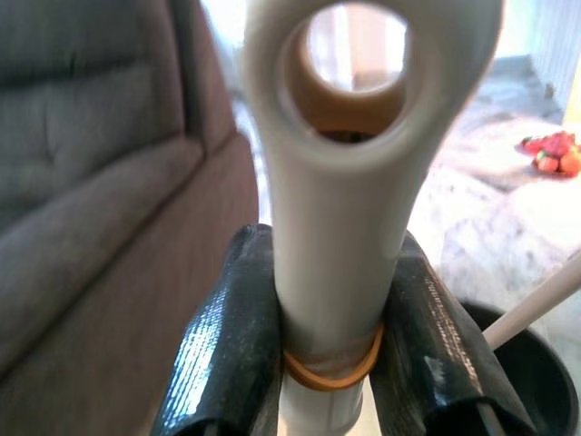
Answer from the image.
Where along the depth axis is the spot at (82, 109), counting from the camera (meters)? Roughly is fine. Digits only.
0.84
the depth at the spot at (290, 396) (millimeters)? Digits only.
78
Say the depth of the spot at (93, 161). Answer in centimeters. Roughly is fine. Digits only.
86
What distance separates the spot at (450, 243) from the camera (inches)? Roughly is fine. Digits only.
47
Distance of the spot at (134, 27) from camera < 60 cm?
No
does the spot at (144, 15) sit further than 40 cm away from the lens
Yes
